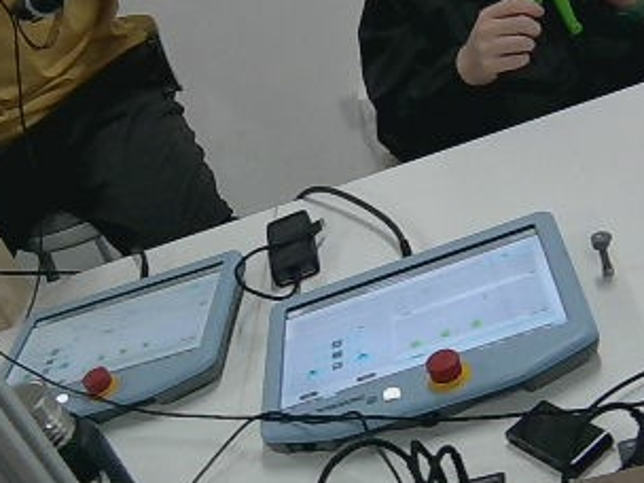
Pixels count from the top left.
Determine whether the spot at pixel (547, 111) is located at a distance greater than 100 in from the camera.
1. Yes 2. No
2
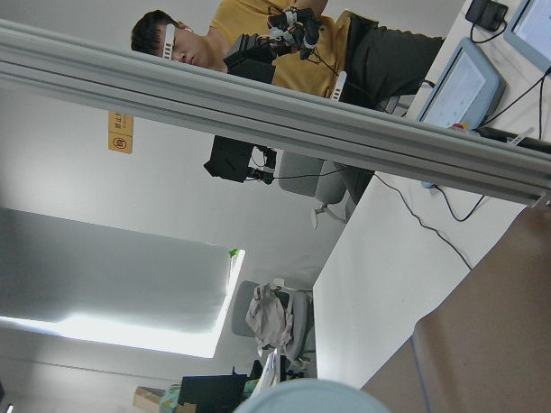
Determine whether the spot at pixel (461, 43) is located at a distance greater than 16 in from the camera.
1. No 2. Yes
2
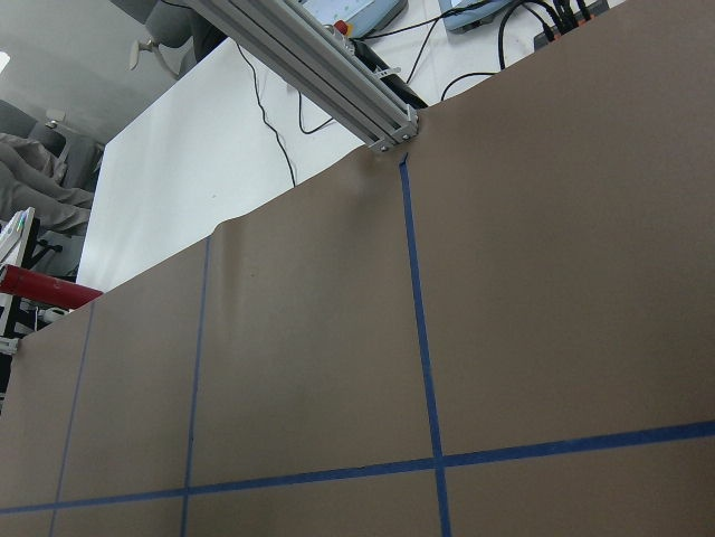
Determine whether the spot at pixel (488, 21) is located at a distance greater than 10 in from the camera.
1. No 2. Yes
2
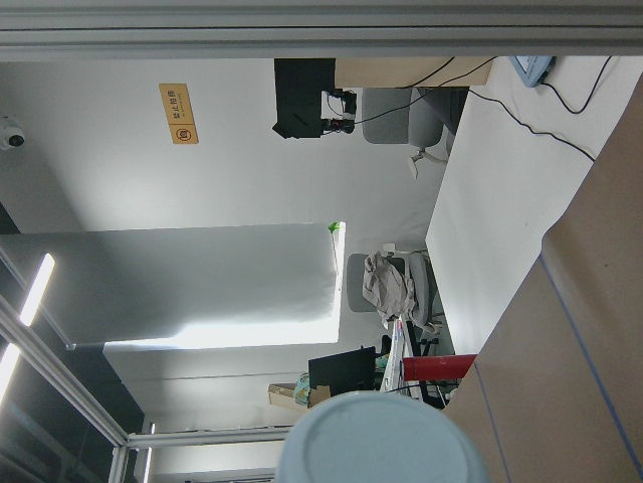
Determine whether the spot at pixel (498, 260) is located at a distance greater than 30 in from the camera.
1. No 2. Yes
2
